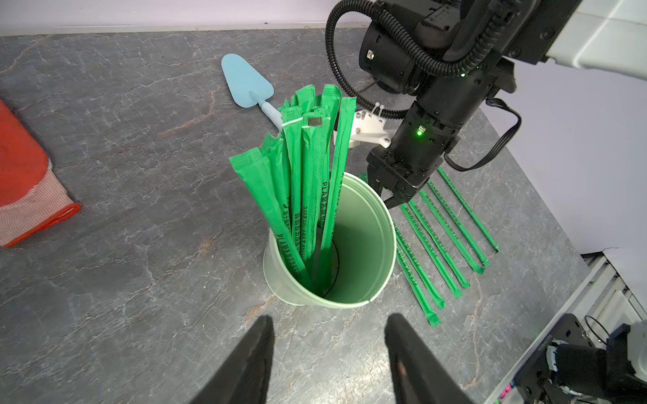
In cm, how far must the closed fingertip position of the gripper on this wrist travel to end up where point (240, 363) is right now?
3.8

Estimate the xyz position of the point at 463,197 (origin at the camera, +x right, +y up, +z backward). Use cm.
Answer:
(27.6, 0.2, -45.7)

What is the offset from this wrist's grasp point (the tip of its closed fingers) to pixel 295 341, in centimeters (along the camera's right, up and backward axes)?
(-3.8, -11.5, -18.7)

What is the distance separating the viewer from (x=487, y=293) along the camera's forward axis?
0.391 metres

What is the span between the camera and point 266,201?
0.141 m

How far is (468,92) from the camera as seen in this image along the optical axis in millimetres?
189

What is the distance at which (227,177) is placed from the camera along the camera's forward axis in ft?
1.087

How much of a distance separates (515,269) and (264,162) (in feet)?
1.677

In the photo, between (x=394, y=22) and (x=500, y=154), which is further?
(x=500, y=154)

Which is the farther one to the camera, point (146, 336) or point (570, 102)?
point (570, 102)

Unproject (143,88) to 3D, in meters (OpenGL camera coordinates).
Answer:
(-0.277, 0.157, -0.343)

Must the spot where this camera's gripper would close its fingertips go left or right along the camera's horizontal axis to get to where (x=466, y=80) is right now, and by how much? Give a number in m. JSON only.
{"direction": "right", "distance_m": 0.114}

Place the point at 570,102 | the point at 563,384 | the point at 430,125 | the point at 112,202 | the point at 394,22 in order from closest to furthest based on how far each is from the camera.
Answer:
the point at 394,22
the point at 430,125
the point at 112,202
the point at 563,384
the point at 570,102

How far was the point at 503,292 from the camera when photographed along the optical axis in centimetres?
40.2

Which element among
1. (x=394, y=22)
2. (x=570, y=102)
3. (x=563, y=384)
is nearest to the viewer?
(x=394, y=22)

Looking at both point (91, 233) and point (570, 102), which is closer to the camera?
point (91, 233)

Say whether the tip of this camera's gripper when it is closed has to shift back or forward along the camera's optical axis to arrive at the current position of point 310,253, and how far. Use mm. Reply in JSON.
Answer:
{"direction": "forward", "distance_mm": 88}

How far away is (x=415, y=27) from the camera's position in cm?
17.9

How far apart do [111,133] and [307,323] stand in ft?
1.161

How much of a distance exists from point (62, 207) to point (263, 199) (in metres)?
0.287

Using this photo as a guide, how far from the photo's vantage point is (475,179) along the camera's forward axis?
1.599ft

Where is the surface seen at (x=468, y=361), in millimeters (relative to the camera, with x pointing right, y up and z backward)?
(212, -226, -338)

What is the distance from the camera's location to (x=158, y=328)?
0.249 meters

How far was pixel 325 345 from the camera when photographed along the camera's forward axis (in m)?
0.290

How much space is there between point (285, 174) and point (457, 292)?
0.366m

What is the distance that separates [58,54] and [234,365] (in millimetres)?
502

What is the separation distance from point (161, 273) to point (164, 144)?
169 mm
